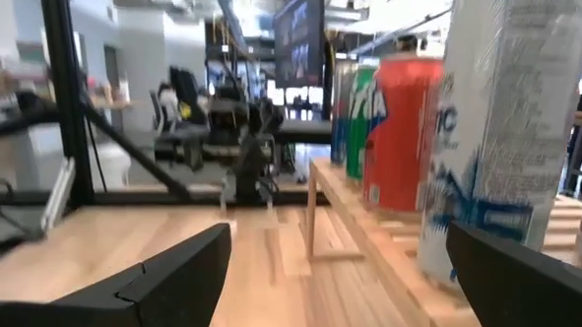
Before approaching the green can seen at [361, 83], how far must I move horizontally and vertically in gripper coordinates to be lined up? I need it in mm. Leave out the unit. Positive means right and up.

(37, 33)

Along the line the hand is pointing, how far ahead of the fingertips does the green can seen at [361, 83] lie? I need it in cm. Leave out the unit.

23.7

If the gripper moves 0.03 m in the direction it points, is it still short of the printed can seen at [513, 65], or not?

yes

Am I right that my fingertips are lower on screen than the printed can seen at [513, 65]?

yes

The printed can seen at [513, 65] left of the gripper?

no

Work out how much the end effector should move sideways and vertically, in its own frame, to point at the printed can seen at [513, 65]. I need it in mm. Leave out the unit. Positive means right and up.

(76, 53)

